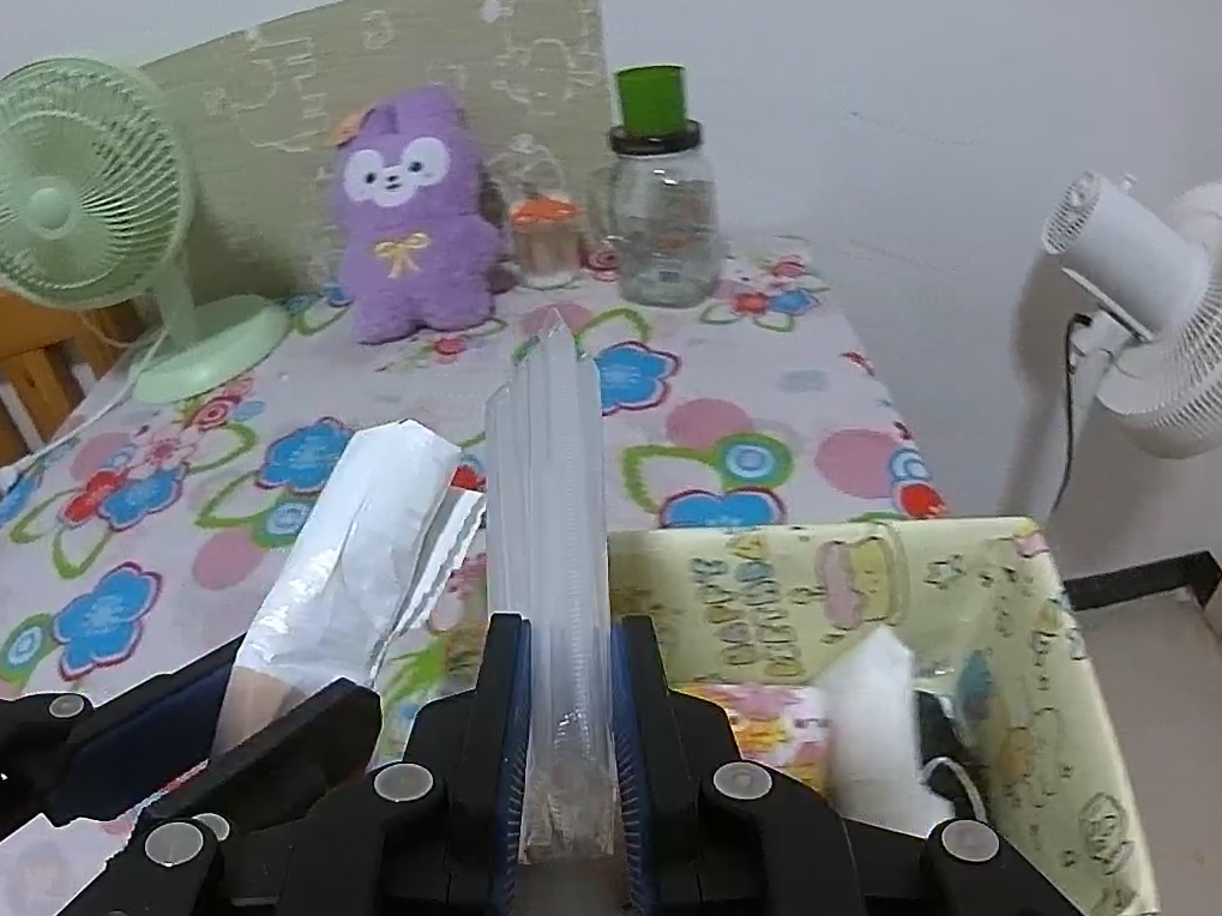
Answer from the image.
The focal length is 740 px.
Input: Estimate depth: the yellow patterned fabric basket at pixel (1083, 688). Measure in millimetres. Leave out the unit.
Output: 169
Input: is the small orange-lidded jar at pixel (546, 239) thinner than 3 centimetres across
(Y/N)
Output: N
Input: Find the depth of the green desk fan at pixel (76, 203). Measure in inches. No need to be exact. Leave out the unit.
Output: 17
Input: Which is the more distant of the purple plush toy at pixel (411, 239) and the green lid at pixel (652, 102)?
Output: purple plush toy
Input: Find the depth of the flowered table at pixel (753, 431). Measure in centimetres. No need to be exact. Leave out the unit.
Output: 44
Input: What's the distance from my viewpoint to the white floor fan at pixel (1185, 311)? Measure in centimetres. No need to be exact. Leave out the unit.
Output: 48
